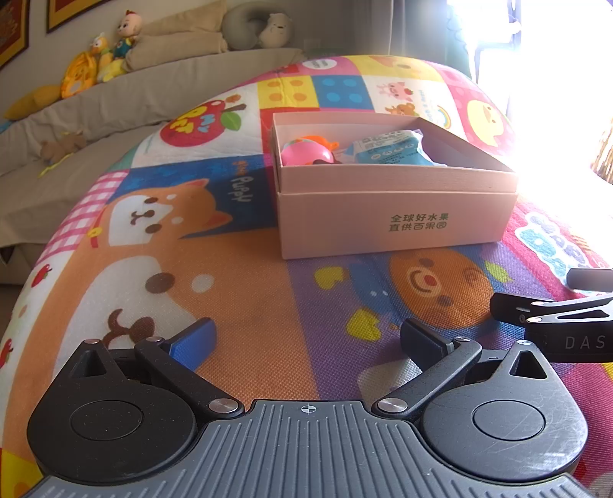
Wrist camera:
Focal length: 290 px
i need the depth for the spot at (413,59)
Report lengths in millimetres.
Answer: I'd estimate 551 mm.
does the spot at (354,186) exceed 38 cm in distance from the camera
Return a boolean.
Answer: false
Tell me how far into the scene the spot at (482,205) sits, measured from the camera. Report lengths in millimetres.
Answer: It's about 193 mm away.
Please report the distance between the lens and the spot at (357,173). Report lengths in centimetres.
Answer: Its depth is about 16.9 cm.
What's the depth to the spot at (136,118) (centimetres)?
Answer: 100.5 cm or so.
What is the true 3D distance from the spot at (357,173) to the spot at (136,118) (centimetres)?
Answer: That's roughly 127.3 cm.
